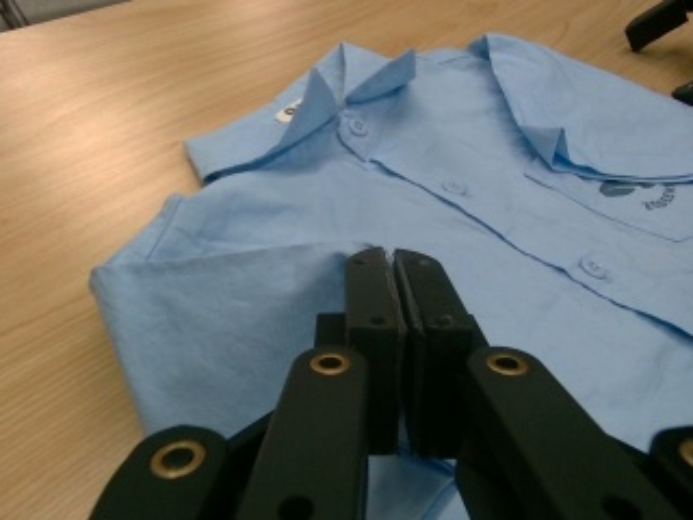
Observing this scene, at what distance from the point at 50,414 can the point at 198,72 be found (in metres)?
0.23

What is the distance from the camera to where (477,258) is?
219mm

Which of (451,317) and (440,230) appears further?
(440,230)

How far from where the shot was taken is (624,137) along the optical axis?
11.14 inches

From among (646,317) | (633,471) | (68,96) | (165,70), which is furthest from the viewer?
(165,70)

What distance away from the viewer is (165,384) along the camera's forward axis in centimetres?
14.5

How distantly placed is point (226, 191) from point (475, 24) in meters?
0.29

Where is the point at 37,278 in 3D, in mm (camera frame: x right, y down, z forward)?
(-132, 8, 199)

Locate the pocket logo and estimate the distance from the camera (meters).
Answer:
[629, 189], 0.262 meters

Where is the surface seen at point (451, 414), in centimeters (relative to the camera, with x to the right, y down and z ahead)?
(1.8, 2.7, 8.2)

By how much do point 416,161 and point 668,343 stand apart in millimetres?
146

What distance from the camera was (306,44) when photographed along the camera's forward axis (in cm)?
35.1

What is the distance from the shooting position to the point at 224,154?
0.24 metres

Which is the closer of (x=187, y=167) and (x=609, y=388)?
(x=609, y=388)

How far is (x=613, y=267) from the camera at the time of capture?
221 millimetres

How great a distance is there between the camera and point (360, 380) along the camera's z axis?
0.225ft

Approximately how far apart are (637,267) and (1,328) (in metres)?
0.28

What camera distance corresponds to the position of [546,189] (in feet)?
0.84
